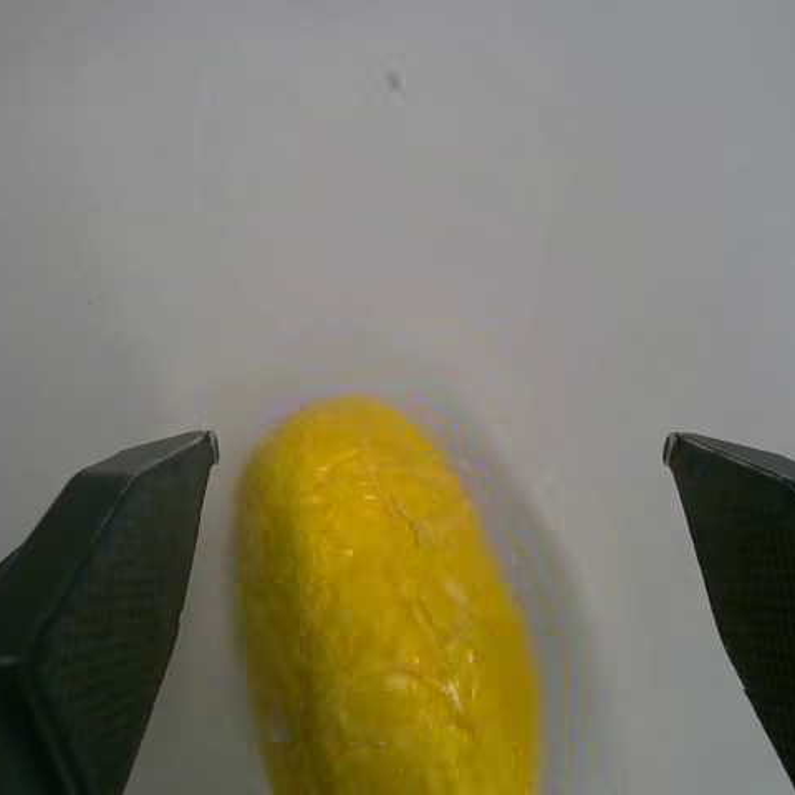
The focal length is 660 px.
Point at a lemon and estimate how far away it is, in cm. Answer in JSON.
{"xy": [393, 679], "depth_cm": 8.3}
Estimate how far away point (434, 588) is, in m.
0.090
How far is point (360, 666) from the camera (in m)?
0.084
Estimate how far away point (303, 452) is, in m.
0.100
